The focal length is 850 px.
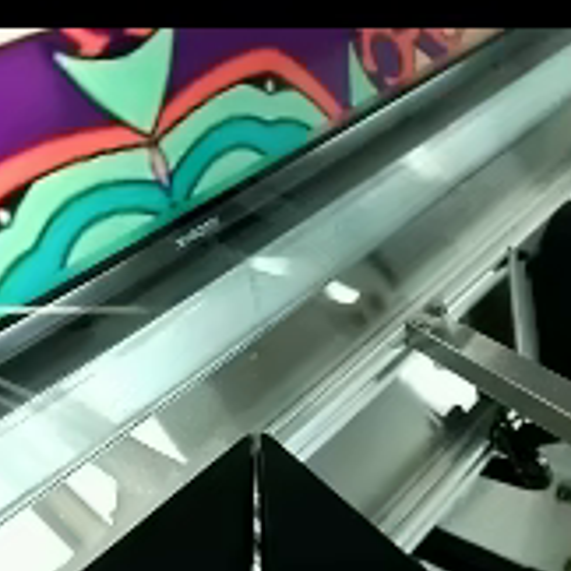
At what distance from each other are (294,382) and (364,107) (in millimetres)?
168

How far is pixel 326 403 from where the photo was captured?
47.0 cm

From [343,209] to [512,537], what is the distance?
31.9 cm

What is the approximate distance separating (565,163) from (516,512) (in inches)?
10.61

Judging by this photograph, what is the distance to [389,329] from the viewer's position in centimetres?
50.8

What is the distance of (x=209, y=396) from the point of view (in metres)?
0.42

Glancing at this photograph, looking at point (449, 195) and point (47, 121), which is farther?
point (449, 195)

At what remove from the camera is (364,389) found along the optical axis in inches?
19.23

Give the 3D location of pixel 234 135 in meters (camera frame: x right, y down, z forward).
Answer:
(-0.026, -0.076, 0.433)

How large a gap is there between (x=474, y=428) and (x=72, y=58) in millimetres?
385

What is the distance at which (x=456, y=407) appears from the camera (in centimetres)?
58.5

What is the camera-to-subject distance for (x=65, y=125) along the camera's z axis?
14.22 inches

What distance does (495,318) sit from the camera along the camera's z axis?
0.59 meters

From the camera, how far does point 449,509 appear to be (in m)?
0.58

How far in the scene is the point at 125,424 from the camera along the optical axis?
1.282 feet

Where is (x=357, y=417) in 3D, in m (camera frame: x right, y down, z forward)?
(0.043, 0.078, 0.498)

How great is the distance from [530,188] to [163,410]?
0.34 metres

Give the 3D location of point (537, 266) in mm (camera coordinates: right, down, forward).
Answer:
(179, -14, 610)

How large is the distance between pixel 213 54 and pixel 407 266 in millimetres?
186

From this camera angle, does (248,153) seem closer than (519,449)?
Yes
